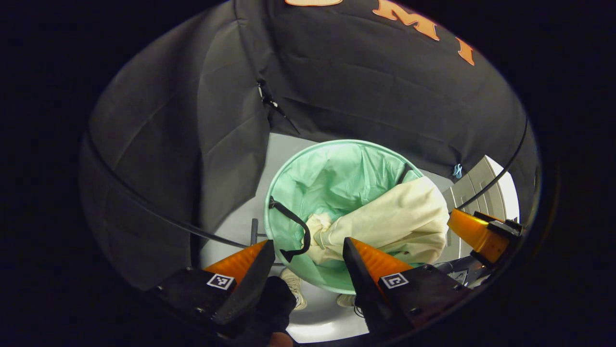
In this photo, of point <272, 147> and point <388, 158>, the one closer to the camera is point <388, 158>.
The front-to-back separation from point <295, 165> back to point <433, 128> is 32.0 cm.
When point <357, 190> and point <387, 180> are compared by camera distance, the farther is point <357, 190>.
